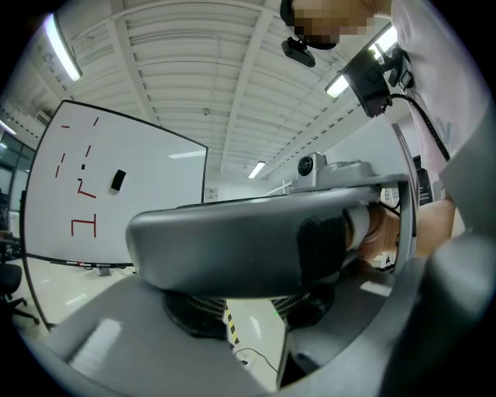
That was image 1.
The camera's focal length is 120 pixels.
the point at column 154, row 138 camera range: 2 feet
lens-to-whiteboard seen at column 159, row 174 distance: 2 feet
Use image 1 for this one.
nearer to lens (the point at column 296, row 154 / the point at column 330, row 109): the point at column 330, row 109
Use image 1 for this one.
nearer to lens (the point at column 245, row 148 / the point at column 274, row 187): the point at column 245, row 148
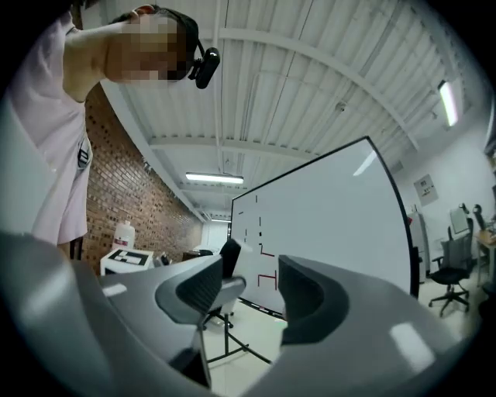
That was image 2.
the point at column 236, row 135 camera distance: 6 feet
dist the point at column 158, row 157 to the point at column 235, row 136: 6 feet
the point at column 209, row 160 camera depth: 8 feet
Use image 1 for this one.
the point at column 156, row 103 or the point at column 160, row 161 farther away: the point at column 156, row 103
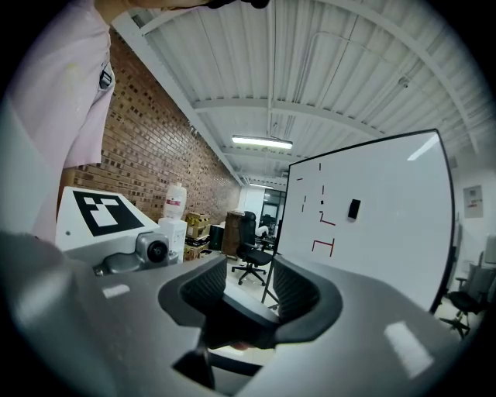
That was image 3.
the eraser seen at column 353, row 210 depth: 2 feet
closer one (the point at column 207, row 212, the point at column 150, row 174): the point at column 150, row 174
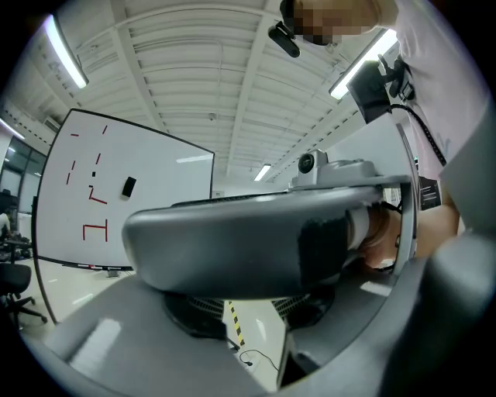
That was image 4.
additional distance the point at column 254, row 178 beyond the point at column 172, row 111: 9 feet
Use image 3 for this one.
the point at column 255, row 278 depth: 6 feet
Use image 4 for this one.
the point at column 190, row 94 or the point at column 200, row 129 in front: the point at column 190, row 94
